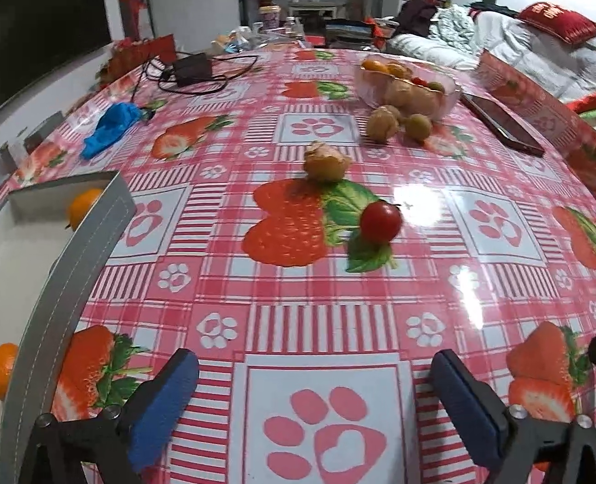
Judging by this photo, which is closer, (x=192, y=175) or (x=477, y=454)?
(x=477, y=454)

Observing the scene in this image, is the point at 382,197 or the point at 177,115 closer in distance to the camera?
the point at 382,197

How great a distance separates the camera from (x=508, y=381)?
0.092 meters

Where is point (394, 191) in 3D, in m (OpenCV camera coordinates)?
(0.065, -0.035, 0.180)

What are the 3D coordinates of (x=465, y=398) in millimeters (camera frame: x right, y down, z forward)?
(54, 49, 68)

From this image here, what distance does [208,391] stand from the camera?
3.95 inches

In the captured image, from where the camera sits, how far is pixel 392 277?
0.442 ft

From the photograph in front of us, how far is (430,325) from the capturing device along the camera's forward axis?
0.380ft

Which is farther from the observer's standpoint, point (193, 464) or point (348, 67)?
point (348, 67)

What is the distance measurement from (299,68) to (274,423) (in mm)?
485

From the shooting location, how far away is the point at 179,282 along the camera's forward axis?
0.450 ft

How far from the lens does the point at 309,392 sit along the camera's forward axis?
3.93 inches

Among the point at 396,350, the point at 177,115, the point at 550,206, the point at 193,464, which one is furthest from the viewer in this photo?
the point at 177,115

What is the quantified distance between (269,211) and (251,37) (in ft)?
3.090

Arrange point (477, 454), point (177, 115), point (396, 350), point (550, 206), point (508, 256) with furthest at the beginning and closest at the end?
point (177, 115)
point (550, 206)
point (508, 256)
point (396, 350)
point (477, 454)

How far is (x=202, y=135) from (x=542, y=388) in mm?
321

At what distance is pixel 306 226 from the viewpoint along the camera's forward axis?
159 mm

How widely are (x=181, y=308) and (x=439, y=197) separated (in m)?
0.176

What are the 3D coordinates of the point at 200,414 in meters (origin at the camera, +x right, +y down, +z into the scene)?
(-0.041, 0.069, 0.094)

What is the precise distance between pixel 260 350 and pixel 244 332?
0.011m

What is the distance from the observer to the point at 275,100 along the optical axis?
0.296m

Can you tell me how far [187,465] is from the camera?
0.257ft

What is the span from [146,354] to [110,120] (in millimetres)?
333
